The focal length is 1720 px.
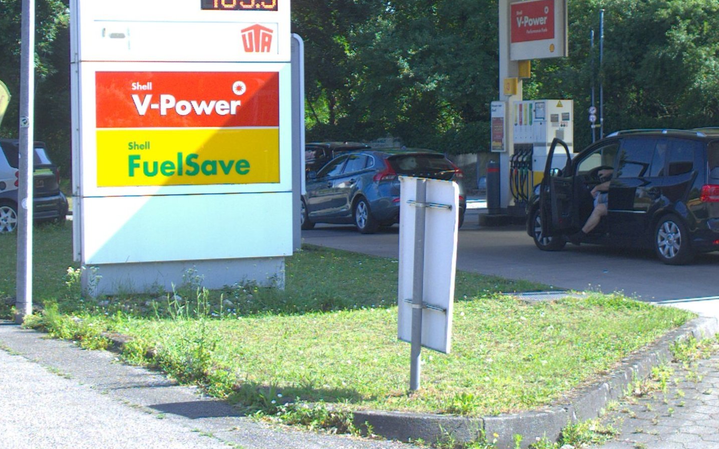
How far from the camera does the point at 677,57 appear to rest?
142 feet

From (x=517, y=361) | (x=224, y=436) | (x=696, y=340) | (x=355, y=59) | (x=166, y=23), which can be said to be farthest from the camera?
(x=355, y=59)

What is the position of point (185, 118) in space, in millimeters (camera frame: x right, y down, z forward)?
(-1599, -963, 15722)

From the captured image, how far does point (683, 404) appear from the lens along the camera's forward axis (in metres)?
11.2

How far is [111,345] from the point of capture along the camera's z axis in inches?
516

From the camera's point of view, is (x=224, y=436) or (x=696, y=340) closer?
(x=224, y=436)

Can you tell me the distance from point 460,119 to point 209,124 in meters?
33.9

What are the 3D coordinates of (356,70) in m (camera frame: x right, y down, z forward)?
(-0.10, -4.27, 48.12)

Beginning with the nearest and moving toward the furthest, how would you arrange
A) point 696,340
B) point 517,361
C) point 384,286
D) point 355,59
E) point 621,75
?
point 517,361 < point 696,340 < point 384,286 < point 621,75 < point 355,59

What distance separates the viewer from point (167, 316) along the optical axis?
1496cm

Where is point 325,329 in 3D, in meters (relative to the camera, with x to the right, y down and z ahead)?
(-0.27, 0.84, 13.91)

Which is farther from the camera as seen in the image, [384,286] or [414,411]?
[384,286]

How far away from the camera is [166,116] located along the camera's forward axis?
15.7 metres

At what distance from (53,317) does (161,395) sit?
13.7 ft

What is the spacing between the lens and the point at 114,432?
9524 millimetres

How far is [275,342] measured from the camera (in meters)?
13.0

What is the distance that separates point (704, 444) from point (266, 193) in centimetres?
681

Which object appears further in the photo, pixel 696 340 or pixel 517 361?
pixel 696 340

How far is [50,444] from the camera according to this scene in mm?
9184

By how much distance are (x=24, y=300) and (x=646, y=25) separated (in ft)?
102

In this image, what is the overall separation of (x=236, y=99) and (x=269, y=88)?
346 millimetres

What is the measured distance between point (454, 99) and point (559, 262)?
3068 centimetres

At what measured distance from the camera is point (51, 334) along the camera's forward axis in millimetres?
14497
